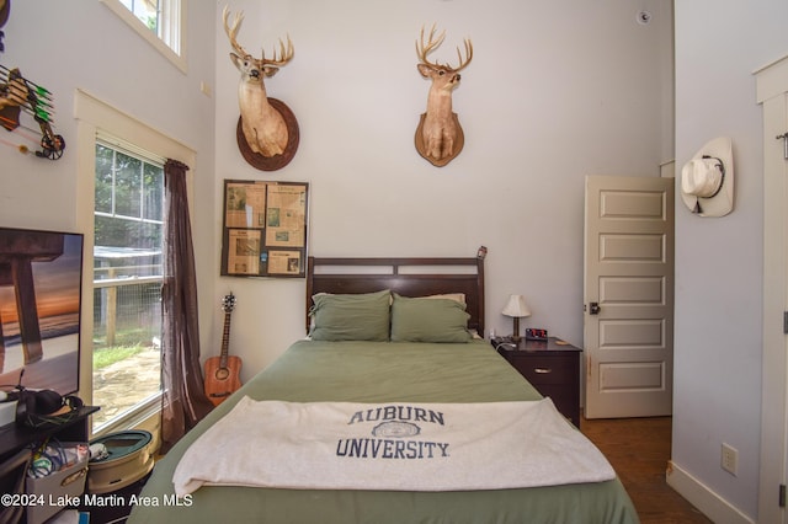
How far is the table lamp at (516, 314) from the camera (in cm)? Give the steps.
Opposite edges: (512, 294), (515, 340)
True size: about 38.1 cm
Size in pixels = sqrt((515 - 512)^2 + (340 - 294)^2) = 46 px
Focal length: about 340 px
Depth = focal length * true size / size in pixels = 340 * 38.1 / 46 = 281.6 cm
